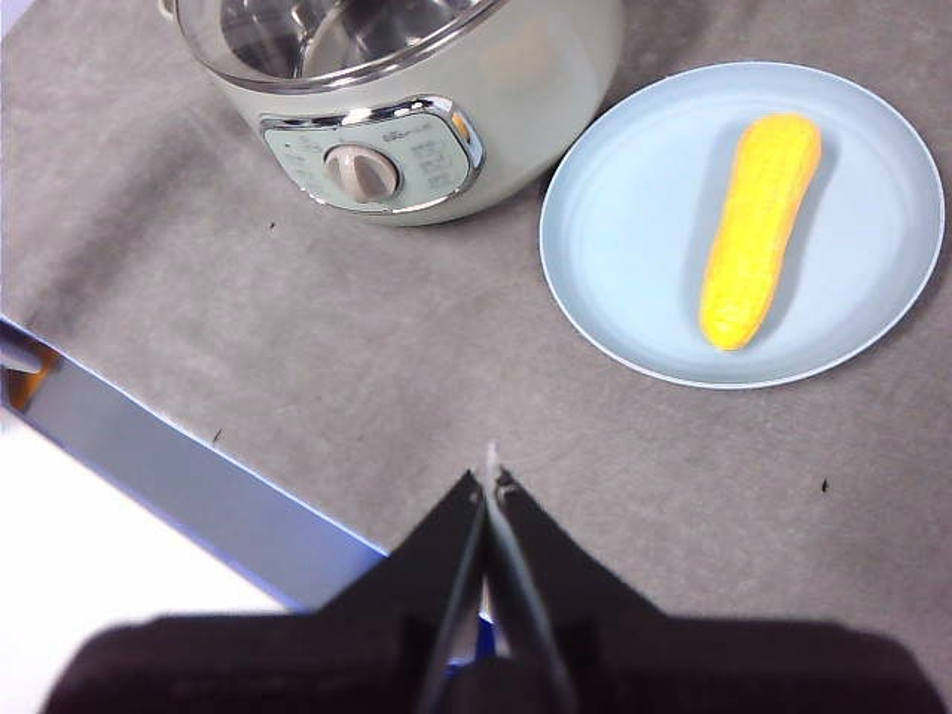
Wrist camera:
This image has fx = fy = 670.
If the picture were gradually cropped from its left side, which of the steamer or the corn would survive longer?
the corn
In the camera view, does sliding the corn away from the steamer mean moving it right or left?
right
Rotating the image by a full turn, which half holds the plate located at (626, 223), left or right?
right
In a top-to-bottom list of what's in the photo, would the corn be placed after the steamer?
yes
